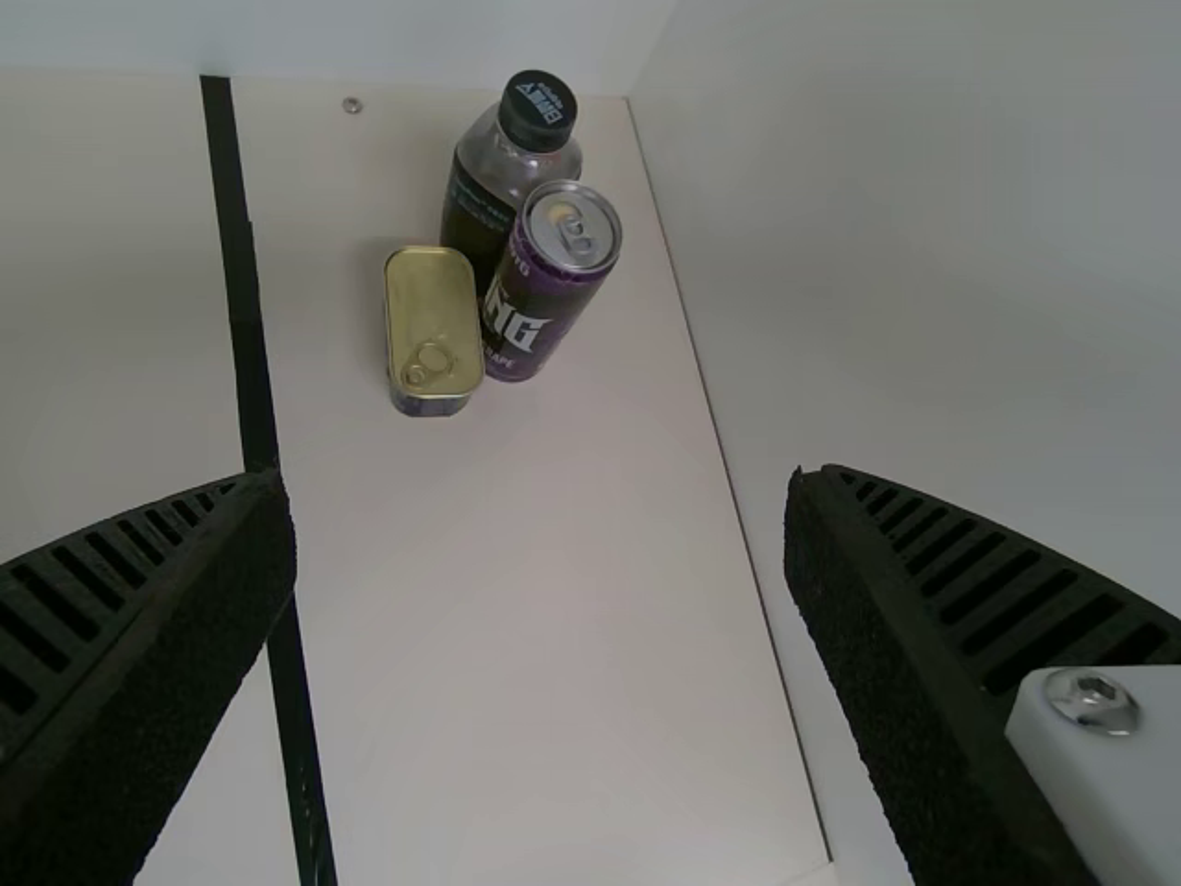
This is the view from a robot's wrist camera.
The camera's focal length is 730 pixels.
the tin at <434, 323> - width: 55 millimeters
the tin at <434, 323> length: 106 millimeters
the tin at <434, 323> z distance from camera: 444 millimeters
